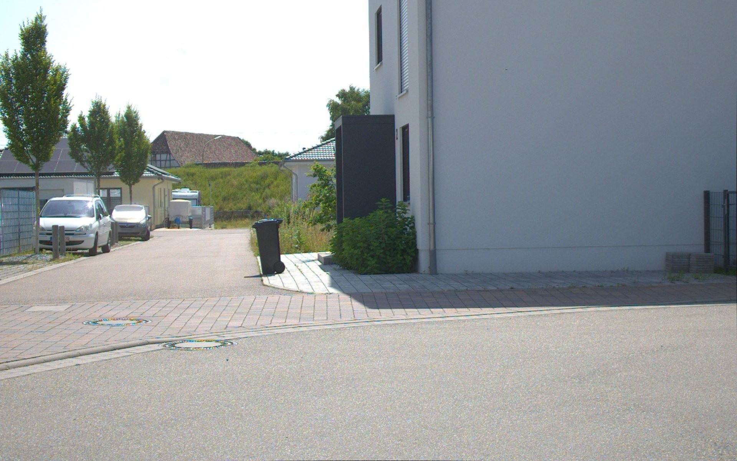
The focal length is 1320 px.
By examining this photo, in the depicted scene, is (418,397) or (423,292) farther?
(423,292)

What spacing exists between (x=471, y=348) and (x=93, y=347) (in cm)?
369

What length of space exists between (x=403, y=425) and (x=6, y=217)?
27.7 m

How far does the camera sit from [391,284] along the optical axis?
19.5m

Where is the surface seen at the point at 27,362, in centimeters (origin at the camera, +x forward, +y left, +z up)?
(1176, 303, -122)

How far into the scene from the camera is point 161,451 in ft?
26.1

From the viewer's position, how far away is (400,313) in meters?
16.1

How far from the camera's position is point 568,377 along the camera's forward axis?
435 inches

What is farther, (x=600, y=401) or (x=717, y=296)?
(x=717, y=296)

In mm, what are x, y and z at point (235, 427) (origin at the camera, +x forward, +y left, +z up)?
(8729, 867, -1327)

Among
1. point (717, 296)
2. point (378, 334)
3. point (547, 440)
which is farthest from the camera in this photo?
point (717, 296)

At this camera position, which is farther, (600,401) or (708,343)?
(708,343)

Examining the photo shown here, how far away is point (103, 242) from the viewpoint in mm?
38084

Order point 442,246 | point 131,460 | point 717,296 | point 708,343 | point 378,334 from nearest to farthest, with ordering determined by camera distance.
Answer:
point 131,460 → point 708,343 → point 378,334 → point 717,296 → point 442,246

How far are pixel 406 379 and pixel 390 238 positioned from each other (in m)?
11.3

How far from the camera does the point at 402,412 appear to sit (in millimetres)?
9383

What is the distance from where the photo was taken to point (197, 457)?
7795 millimetres

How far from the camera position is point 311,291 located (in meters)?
18.9

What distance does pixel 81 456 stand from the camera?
7.70m

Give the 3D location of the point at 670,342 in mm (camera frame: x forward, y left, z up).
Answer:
(13298, -3079, -1171)

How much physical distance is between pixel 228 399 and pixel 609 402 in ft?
9.45

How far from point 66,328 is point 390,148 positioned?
1129 centimetres

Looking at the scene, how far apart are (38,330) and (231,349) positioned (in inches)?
104
